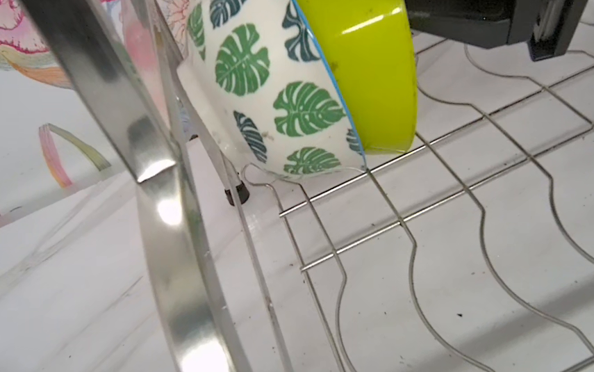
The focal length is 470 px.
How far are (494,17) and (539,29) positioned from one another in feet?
0.09

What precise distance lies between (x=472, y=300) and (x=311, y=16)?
0.15 m

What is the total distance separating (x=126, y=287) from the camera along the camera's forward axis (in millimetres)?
316

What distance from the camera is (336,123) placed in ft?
0.63

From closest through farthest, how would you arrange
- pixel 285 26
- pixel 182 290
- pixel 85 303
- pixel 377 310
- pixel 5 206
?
1. pixel 182 290
2. pixel 285 26
3. pixel 377 310
4. pixel 85 303
5. pixel 5 206

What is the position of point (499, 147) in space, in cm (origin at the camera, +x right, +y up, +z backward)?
(13.1, 2.2, -30.4)

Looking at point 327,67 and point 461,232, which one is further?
point 461,232

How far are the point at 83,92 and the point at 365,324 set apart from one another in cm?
18.7

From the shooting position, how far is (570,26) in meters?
0.19

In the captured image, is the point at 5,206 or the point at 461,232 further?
the point at 5,206

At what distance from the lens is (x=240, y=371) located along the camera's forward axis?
0.10 m

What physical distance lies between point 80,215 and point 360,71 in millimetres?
287

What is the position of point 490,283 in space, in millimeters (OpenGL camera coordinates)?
(102, -48, -241)

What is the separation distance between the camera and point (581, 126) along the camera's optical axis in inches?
11.69

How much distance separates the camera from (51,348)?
297mm

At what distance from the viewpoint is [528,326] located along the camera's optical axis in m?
0.22

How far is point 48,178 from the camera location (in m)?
0.45
